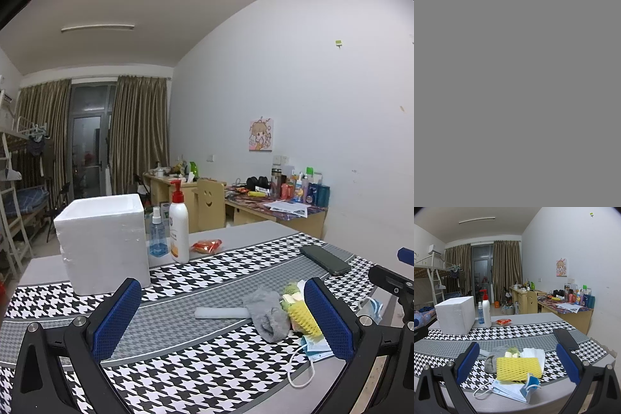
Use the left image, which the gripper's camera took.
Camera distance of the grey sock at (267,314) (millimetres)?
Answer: 248 millimetres.
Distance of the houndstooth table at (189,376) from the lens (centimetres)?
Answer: 17.7 centimetres.
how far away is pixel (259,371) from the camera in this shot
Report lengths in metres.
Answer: 0.181 metres.
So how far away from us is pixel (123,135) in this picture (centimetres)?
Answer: 336.8 centimetres.
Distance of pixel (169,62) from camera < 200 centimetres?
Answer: Nope.
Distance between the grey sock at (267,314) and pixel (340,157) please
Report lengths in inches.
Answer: 49.1 inches.
